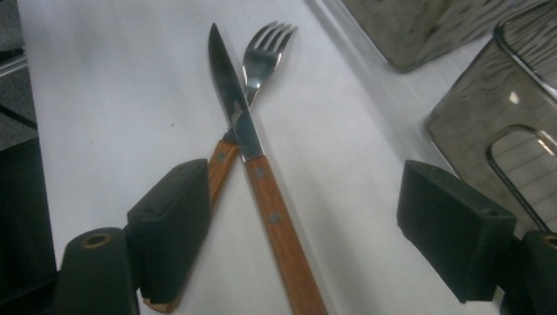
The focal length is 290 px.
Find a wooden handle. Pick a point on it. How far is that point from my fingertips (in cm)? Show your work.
Where the fingertips would meet: pixel (300, 174), depth ~ 11.2 cm
Wooden handle: pixel (302, 292), depth ~ 14.4 cm
Ahead = object depth - fingertip depth = 14.4 - 11.2 = 3.2 cm
Right of the fingertips ~ 0.4 cm
Down from the fingertips ~ 6.2 cm
Straight-line distance = sqrt(ahead**2 + right**2 + down**2) = sqrt(3.2**2 + 0.4**2 + 6.2**2) = 7.0 cm
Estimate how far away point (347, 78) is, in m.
0.193
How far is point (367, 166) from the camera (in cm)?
17.2
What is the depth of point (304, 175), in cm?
17.4
